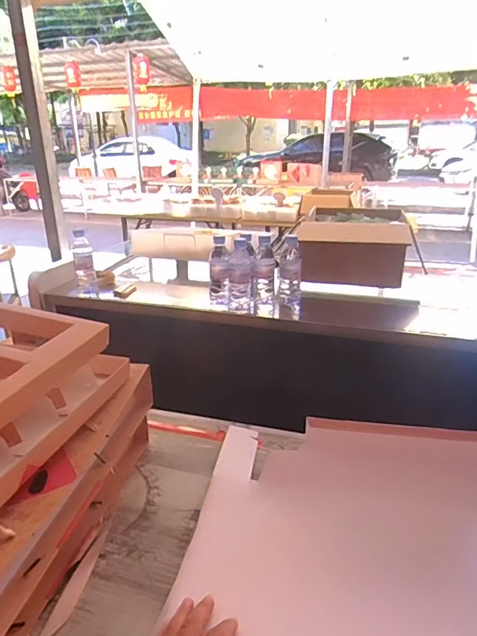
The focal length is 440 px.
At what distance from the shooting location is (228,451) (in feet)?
2.411

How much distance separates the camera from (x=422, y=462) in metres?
0.633

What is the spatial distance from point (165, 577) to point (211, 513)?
10.6 cm

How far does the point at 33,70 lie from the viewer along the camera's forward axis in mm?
2222

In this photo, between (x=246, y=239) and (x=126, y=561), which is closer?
(x=126, y=561)

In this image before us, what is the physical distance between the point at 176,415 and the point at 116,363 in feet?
0.716

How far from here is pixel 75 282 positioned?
1.308m

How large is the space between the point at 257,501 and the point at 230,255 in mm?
675

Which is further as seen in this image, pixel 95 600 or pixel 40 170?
pixel 40 170

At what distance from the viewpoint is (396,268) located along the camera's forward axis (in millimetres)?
1257

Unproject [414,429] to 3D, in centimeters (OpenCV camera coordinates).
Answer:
(25.5, 16.2, 63.5)

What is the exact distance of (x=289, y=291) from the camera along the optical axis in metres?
1.156

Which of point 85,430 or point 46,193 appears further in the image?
point 46,193

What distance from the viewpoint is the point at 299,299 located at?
1175 mm

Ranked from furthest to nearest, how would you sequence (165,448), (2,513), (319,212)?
(319,212)
(165,448)
(2,513)

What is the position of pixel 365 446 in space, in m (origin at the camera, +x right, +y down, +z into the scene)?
(0.187, 0.189, 0.643)

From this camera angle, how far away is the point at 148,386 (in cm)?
74.7

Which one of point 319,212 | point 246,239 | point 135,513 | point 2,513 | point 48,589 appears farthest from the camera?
point 319,212

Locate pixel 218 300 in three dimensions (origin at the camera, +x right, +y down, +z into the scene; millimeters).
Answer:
(-55, -48, 1194)

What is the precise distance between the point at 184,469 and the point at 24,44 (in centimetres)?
240.4

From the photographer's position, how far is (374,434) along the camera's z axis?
2.120 ft

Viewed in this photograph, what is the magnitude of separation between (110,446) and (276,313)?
66.2cm

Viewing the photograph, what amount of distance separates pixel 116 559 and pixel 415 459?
0.430 metres
